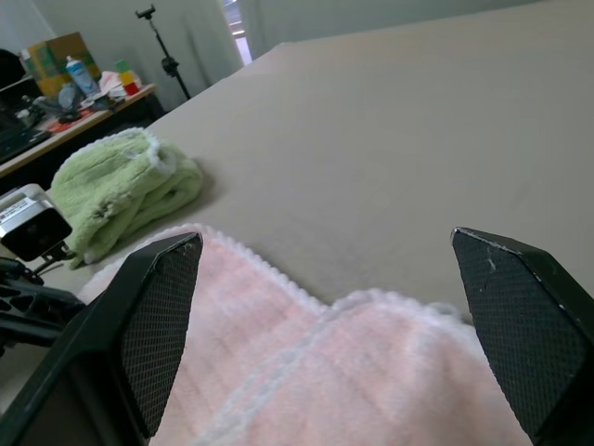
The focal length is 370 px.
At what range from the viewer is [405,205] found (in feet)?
0.907

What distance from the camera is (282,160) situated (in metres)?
0.411

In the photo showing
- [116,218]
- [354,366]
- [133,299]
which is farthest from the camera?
[116,218]

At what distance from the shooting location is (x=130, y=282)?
6.8 cm

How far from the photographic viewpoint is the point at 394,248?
242 mm

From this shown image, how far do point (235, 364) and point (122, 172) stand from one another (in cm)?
26.3

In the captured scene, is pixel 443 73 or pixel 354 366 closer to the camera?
pixel 354 366

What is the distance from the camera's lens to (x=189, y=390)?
199 mm

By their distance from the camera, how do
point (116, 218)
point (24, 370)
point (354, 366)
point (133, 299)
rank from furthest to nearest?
point (116, 218) > point (24, 370) > point (354, 366) > point (133, 299)

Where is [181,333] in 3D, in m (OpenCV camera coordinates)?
(-0.027, 0.026, 0.087)

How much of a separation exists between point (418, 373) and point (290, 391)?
0.203ft

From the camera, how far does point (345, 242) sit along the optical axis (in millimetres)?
264

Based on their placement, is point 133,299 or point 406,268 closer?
point 133,299

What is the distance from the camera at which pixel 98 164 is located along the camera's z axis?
415 mm

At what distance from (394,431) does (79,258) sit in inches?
13.47

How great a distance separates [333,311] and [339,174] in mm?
170

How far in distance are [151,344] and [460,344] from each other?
15.2 cm

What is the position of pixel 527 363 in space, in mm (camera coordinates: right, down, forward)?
(45, 28, 71)

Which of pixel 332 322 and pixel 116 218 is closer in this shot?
pixel 332 322

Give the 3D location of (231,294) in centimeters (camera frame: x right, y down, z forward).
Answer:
(-4.3, 4.9, 24.8)

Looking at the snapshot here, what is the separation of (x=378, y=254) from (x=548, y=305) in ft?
0.585

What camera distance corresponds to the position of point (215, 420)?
0.181 metres

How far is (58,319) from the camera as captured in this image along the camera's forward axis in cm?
23.0
